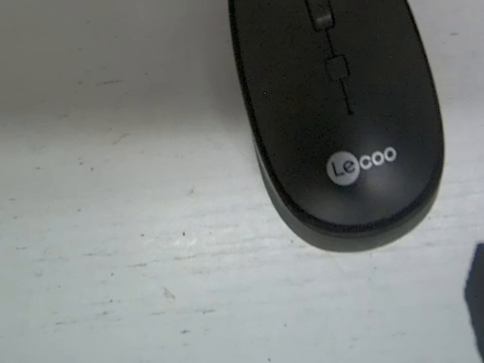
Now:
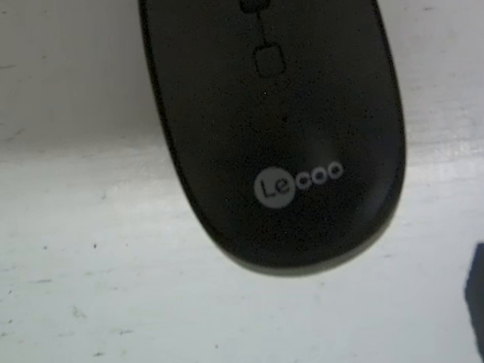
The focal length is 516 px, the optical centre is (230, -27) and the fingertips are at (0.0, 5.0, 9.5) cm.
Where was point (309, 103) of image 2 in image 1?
[369, 101]
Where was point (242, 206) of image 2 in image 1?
[316, 183]
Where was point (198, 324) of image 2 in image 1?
[269, 303]
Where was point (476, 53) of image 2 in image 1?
out of view
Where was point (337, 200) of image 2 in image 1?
[392, 180]
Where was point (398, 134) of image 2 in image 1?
[438, 131]
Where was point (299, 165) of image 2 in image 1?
[361, 150]
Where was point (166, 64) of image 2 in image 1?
[253, 70]
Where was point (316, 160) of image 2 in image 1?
[375, 146]
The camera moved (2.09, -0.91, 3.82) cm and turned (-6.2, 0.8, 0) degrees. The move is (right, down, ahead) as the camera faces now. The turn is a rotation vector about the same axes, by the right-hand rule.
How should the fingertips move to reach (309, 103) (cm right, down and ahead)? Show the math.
Same point in image 1: (369, 101)
Lens distortion: small
Corrected for the turn = (369, 101) rotated by (6.2, -0.8, 0) degrees = (359, 43)
Shift in y = 43 − 103 = -60 px
Pixels from centre = 43 − (-27) = 70 px
Depth = (focal length × move down − pixels from centre × move ahead) / shift = (516 × (-0.91) − 70 × 3.82) / (-60) = (-469.56 − 267.4) / (-60) = -736.96 / (-60) = 12.3 cm
Right of the camera ≈ 1.9 cm
Down from the camera ≈ 2.9 cm
Offset = (right, down, depth) − fingertips = (1.9, 2.9, 12.3) − (0.0, 5.0, 9.5) = (1.9, -2.1, 2.8) cm
Between the fingers? no
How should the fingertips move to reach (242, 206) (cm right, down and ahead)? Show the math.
Same point in image 1: (316, 183)
Lens distortion: small
Corrected for the turn = (316, 183) rotated by (6.2, -0.8, 0) degrees = (306, 120)
Shift in y = 120 − 206 = -86 px
Pixels from centre = 120 − (-27) = 147 px
Depth = (focal length × move down − pixels from centre × move ahead) / shift = (516 × (-0.91) − 147 × 3.82) / (-86) = (-469.56 − 561.54) / (-86) = -1031.1 / (-86) = 12.0 cm
Right of the camera ≈ 0.3 cm
Down from the camera ≈ 5.1 cm
Offset = (right, down, depth) − fingertips = (0.3, 5.1, 12.0) − (0.0, 5.0, 9.5) = (0.3, 0.1, 2.5) cm
Between the fingers? no
